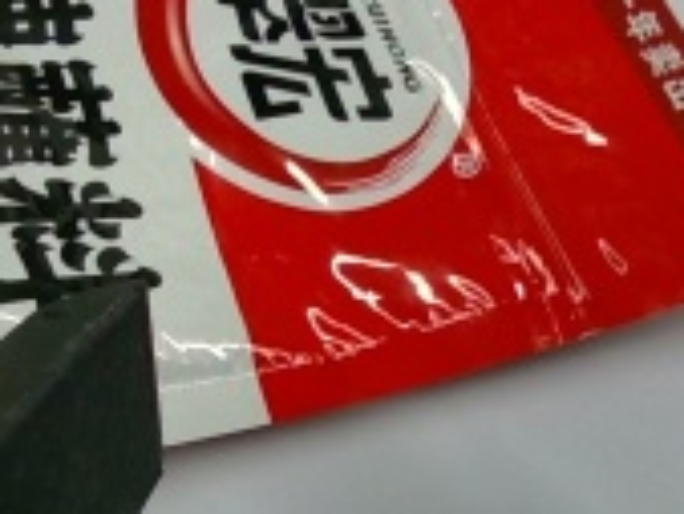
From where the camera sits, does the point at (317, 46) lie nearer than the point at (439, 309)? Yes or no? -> No.
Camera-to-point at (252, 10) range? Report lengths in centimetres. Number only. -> 17.8
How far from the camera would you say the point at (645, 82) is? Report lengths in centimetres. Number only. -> 17.0
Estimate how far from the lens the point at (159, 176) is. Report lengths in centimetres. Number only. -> 15.3
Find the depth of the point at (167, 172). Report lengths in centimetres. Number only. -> 15.3
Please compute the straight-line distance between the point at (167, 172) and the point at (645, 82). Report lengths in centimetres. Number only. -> 9.3
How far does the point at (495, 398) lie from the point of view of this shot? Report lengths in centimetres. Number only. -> 14.2
